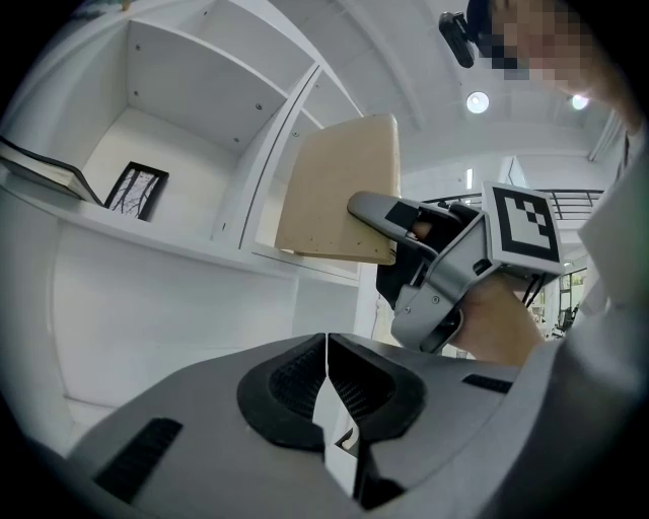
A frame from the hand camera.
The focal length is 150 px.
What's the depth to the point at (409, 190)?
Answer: Maybe 411.1 cm.
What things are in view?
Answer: Shelves, a framed picture, a wooden board, grippers, a person, ceiling lights
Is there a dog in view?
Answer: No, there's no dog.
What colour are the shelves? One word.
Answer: White
